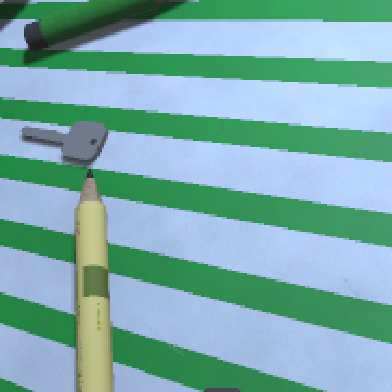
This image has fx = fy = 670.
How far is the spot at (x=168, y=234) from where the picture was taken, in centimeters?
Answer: 29
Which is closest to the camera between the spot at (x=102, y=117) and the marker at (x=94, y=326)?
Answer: marker at (x=94, y=326)
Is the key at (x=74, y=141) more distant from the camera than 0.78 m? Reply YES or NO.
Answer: NO
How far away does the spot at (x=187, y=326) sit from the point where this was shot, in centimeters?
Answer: 27
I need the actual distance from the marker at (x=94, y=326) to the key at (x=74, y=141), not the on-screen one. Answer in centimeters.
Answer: 10
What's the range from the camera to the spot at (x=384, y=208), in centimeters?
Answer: 27
